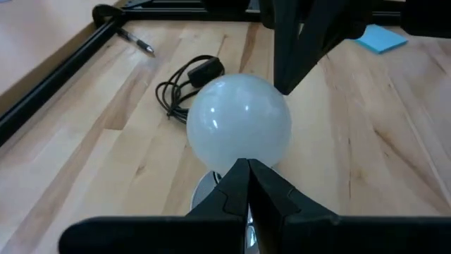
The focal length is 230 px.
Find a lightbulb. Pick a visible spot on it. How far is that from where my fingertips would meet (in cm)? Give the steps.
Where the fingertips would meet: pixel (248, 169), depth ≈ 11.0 cm
Lightbulb: pixel (238, 123), depth ≈ 12.2 cm
Forward = object depth - fingertip depth = 12.2 - 11.0 = 1.2 cm
Right of the fingertips ≈ -0.4 cm
Down from the fingertips ≈ -2.2 cm
Distance = sqrt(forward^2 + right^2 + down^2) = sqrt(1.2^2 + (-0.4)^2 + (-2.2)^2) = 2.5 cm
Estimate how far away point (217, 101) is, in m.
0.128
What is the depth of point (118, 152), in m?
0.278
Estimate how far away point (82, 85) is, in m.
0.371
